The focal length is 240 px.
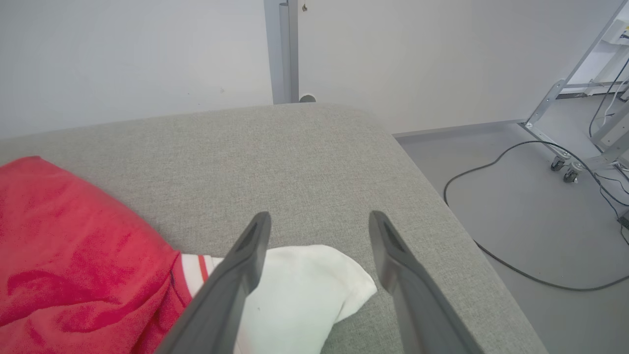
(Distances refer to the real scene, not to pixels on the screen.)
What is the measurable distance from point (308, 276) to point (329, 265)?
0.057ft

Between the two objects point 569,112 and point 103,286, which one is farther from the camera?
point 569,112

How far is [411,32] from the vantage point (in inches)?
22.75

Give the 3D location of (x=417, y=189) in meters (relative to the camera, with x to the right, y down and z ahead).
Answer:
(0.119, 0.013, 0.276)

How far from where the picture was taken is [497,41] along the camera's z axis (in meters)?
0.664

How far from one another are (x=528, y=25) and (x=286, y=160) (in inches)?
33.64

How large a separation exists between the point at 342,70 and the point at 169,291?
1.903 ft

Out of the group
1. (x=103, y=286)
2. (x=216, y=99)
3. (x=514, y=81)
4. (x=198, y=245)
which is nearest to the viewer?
(x=103, y=286)

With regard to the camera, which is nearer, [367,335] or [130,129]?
[367,335]

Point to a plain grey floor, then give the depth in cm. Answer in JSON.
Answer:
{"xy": [516, 211], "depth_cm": 71.0}

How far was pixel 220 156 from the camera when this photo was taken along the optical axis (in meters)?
0.282

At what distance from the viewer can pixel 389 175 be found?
287 millimetres

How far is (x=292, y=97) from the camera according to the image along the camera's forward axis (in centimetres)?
59.4

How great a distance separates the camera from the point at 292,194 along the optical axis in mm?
250

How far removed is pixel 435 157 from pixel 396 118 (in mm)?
226

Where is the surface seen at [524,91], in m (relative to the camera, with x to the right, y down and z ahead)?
(0.761, -0.311, 0.846)

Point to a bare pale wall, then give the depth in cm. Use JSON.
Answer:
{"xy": [137, 54], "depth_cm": 41.0}

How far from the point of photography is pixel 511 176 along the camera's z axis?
2.633 feet

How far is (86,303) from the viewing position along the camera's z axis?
0.140 meters

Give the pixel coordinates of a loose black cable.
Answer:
(444, 193)
